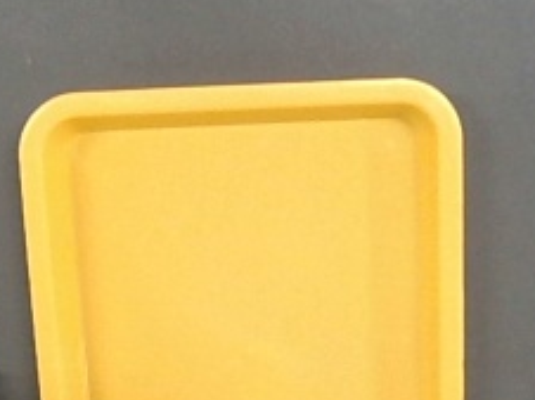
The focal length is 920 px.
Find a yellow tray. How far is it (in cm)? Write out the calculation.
Location: (247, 247)
Endpoints: (38, 351), (462, 336)
Size in the image = √((462 − 38)² + (351 − 336)²) = 424 px
True size ≈ 26.5 cm
Distance = focal length × true size / size in the image = 920 × 26.5 / 424 = 57.5 cm
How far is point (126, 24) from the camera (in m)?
0.566
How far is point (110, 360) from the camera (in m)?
0.604
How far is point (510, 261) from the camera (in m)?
0.587
